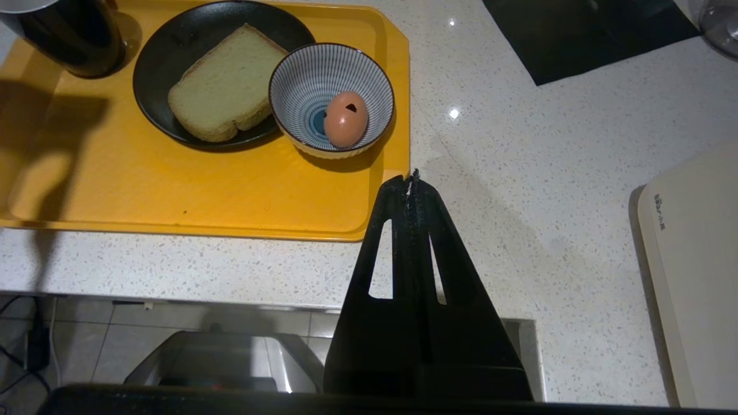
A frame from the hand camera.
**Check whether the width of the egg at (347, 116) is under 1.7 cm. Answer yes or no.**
No

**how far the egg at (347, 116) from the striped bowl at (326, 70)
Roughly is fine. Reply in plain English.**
Approximately 6 cm.

